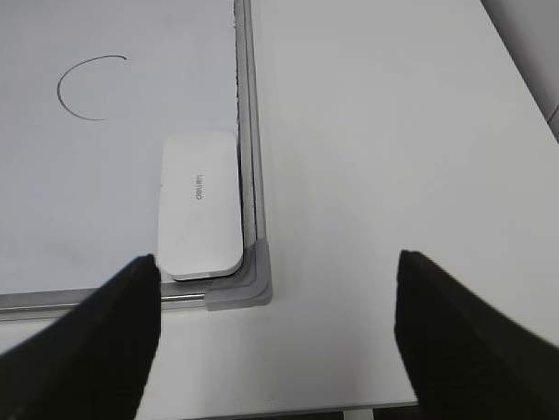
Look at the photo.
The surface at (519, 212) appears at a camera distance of 0.371 m.
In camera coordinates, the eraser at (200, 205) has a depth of 0.338 m.
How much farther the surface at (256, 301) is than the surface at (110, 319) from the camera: 0.234 m.
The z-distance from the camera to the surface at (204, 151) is 0.371 m.
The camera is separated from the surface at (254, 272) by 0.332 m.
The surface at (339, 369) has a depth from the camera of 0.308 m.
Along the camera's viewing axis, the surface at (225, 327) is 0.324 m out.
